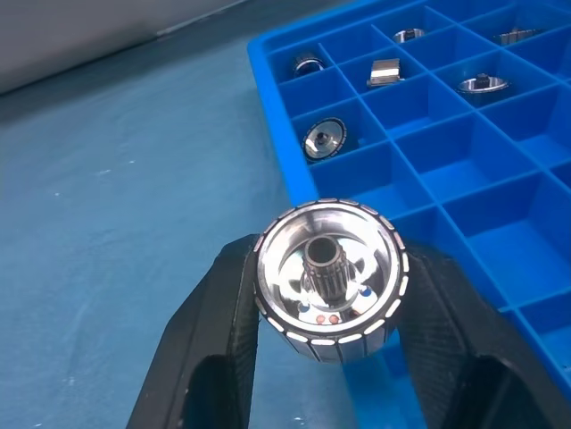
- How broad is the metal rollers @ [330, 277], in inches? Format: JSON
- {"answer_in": 1.4}
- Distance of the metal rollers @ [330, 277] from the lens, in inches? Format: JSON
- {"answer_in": 3.2}
